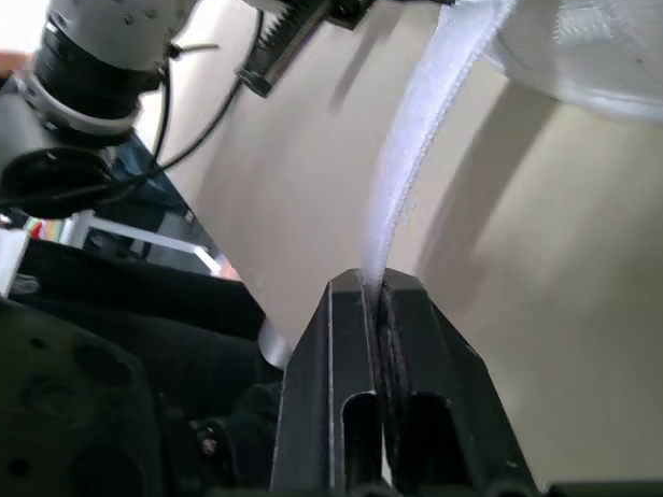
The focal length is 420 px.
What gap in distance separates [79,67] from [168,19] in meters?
0.053

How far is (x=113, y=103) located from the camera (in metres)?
0.235

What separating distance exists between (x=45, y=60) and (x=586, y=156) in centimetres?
25.2

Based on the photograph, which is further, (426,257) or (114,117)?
(114,117)

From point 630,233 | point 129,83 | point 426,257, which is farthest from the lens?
point 129,83

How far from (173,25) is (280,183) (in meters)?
0.098

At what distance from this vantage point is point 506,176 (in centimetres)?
14.8

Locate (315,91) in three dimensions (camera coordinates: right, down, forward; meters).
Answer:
(-0.009, -0.089, 0.241)

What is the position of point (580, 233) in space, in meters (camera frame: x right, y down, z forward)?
(0.074, -0.004, 0.124)

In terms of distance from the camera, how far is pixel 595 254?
11.9 cm

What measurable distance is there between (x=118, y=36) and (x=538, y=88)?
0.189 m

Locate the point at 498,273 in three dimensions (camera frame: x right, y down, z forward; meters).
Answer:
(0.056, 0.009, 0.140)

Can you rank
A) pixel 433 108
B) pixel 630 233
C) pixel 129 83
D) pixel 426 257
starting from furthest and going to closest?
pixel 129 83 > pixel 426 257 > pixel 630 233 > pixel 433 108

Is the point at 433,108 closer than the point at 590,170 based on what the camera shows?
Yes

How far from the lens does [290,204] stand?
0.246 meters

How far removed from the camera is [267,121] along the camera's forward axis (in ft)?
0.918

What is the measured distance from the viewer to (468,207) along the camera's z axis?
15.7 cm

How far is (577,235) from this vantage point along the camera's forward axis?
0.409ft

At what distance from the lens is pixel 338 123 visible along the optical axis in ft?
0.723

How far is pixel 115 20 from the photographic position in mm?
196

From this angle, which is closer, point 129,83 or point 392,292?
point 392,292
